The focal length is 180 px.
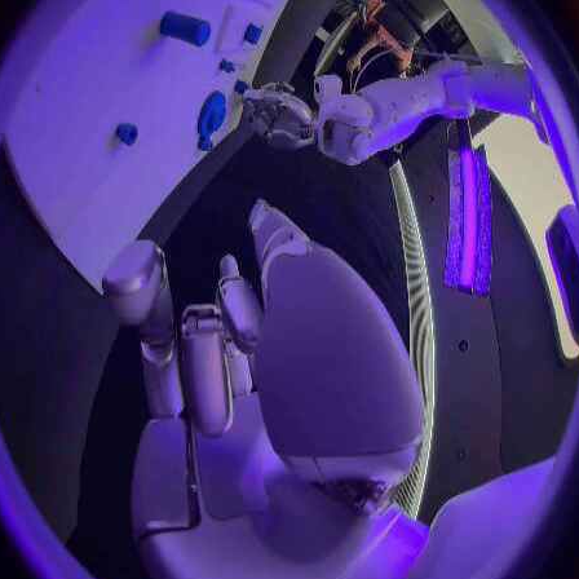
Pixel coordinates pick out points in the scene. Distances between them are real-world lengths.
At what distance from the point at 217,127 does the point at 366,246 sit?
4.305 ft

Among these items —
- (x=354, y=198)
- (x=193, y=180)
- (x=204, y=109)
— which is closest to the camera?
(x=204, y=109)

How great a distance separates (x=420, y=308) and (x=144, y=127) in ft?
6.21

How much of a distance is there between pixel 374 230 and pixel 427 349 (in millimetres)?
956

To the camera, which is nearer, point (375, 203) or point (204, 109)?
point (204, 109)

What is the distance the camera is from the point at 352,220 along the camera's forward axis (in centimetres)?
130.1

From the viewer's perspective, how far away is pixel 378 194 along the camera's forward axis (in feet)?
5.99

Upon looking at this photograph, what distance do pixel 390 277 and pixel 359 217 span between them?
1.618 ft

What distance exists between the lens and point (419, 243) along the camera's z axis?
64.93 inches

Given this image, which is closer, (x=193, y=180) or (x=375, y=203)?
(x=193, y=180)

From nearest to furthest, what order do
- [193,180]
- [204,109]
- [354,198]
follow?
[204,109], [193,180], [354,198]

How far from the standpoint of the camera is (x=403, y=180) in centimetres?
220.9

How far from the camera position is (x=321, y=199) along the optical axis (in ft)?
3.81

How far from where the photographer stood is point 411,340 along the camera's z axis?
1.34 metres

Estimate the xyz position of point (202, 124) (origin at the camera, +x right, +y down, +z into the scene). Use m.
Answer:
(-0.121, -0.189, 0.188)

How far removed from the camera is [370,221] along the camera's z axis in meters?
1.48

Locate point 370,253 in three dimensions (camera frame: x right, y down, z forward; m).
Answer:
(0.644, -0.225, 1.309)

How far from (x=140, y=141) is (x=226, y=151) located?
347 millimetres

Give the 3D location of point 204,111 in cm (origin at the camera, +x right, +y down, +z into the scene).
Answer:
(-11.3, -19.6, 17.6)

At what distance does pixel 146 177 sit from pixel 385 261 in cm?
163.1

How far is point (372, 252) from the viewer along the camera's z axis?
1.33m

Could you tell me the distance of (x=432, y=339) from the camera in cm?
119.5
